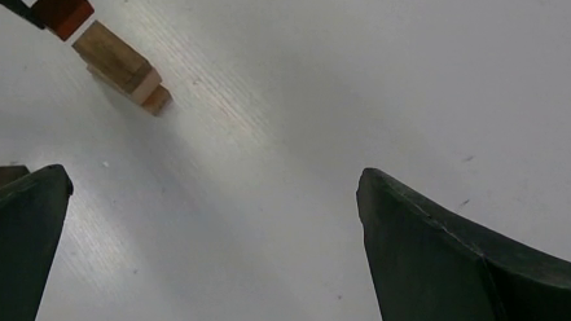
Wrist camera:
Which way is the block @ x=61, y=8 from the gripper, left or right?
left
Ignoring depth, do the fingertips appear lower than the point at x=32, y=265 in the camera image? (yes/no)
no
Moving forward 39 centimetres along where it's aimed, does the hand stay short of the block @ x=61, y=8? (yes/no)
no
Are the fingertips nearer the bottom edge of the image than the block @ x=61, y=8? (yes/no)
yes
